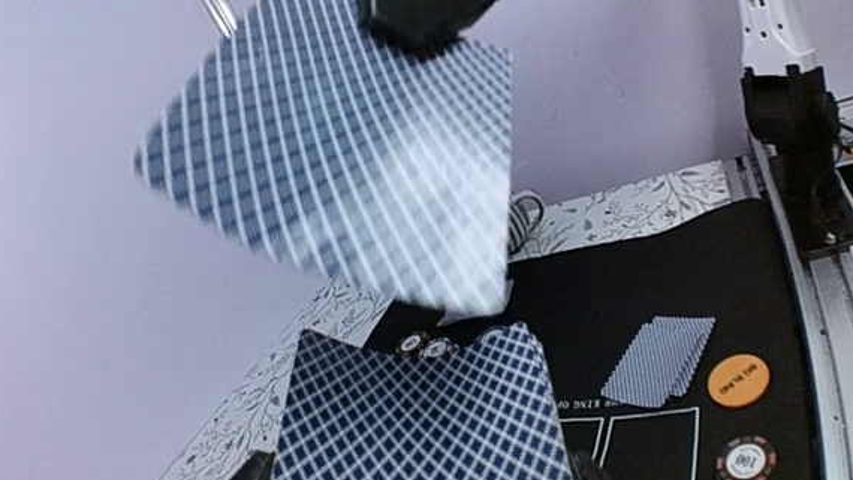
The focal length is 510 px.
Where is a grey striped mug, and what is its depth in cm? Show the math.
Pixel: (524, 223)
Edge pixels: (525, 242), (527, 191)
Size in pixels = √((527 - 525)² + (242 - 191)²) = 51 px
Actual size ≈ 6.8 cm
Distance from the camera = focal length · actual size / size in pixels = 510 · 6.8 / 51 = 68.0 cm
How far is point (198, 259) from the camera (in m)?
0.749
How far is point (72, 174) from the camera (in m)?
0.606
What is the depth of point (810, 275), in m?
0.353
